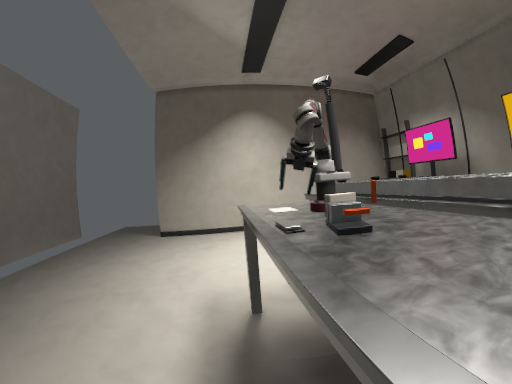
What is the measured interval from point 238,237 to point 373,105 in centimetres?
533.9

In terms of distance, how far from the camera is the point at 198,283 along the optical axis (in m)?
2.125

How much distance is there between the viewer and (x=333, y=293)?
0.695 ft

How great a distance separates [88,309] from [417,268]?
229.6cm

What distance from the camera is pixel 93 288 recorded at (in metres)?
1.763

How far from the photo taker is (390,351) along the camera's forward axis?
10.3 cm

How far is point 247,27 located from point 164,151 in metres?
3.210

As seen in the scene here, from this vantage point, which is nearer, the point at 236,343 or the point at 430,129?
the point at 236,343

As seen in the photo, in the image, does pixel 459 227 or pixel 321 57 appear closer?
pixel 459 227

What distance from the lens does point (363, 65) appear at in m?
3.764

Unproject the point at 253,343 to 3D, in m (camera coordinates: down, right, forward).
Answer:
(0.969, -0.016, 1.139)

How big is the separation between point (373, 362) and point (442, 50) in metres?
5.391

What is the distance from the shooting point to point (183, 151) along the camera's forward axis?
4.673m

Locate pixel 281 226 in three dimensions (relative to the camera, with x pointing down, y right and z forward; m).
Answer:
(0.106, 0.079, 0.653)

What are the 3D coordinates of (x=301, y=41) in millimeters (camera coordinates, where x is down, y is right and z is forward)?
(-2702, 817, 3142)

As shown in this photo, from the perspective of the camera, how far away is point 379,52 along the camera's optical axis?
315.5 centimetres

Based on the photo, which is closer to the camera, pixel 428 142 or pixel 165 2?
pixel 165 2

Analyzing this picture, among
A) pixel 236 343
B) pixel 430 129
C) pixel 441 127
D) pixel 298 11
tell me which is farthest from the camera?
pixel 430 129

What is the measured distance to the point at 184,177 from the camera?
15.376ft

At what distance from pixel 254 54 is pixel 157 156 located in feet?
10.079

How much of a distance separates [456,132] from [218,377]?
5217 mm

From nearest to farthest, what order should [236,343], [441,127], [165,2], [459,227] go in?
1. [459,227]
2. [236,343]
3. [165,2]
4. [441,127]

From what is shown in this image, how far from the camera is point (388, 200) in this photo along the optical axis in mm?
1101
